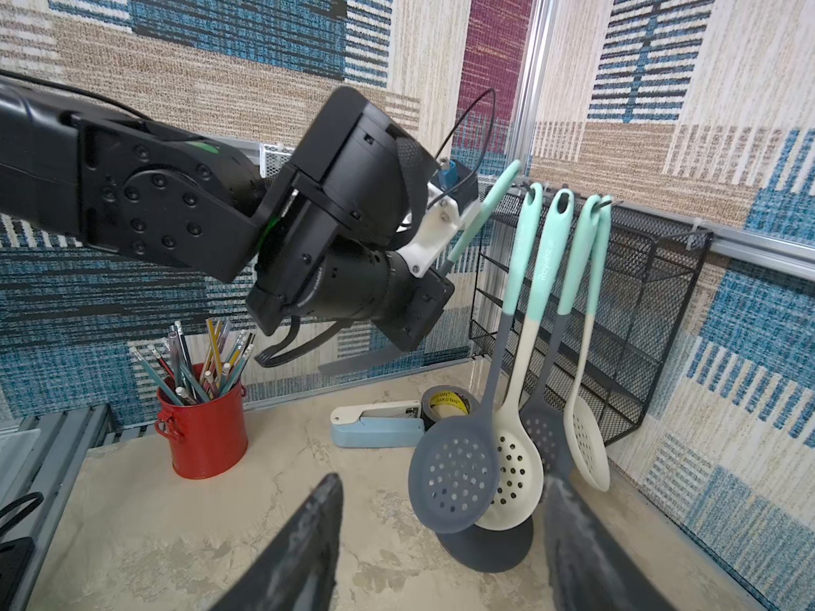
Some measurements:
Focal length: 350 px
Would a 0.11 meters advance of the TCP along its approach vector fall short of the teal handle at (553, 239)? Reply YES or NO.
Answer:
YES
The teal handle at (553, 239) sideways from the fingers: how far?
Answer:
right: 0.090 meters
